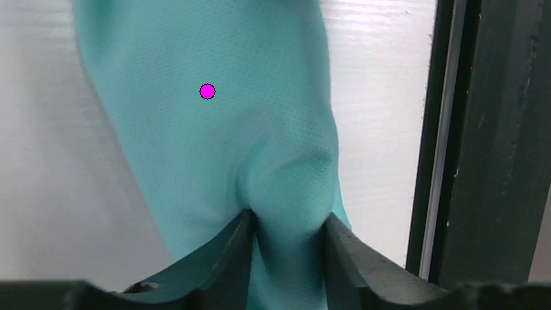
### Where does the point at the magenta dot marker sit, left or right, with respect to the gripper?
Relative to the gripper, the point at the magenta dot marker is on the left.

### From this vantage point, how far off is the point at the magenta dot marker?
The camera sees the point at the magenta dot marker at a depth of 0.132 metres.

